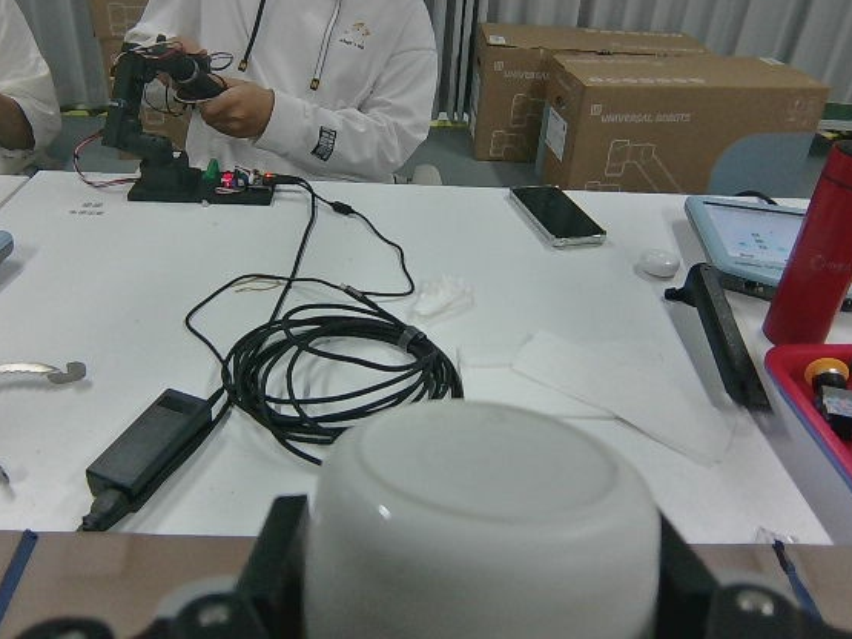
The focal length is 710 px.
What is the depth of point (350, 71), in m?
1.31
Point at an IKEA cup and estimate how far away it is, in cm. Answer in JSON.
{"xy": [479, 469], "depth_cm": 11.9}
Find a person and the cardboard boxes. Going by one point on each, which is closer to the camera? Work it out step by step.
Person: at (321, 54), depth ≈ 129.8 cm
Cardboard boxes: at (682, 119), depth ≈ 253.8 cm
Compare the depths: 129.8 < 253.8
Closer: person
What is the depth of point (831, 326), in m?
0.79
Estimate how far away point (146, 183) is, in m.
1.01
